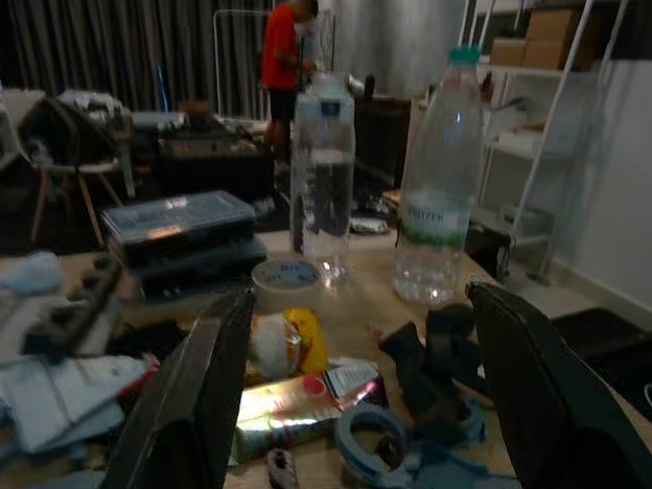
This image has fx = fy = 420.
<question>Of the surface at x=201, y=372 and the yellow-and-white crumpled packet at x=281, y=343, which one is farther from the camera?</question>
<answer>The yellow-and-white crumpled packet at x=281, y=343</answer>
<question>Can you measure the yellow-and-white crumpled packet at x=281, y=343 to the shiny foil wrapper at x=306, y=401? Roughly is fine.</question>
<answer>~5 cm</answer>
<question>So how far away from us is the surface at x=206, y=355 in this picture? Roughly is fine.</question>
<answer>~8 cm</answer>
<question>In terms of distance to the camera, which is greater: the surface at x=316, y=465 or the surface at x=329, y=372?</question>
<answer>The surface at x=329, y=372</answer>
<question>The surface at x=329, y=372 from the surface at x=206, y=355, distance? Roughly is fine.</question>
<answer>~28 cm</answer>
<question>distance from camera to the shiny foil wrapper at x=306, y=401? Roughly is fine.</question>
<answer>~31 cm</answer>
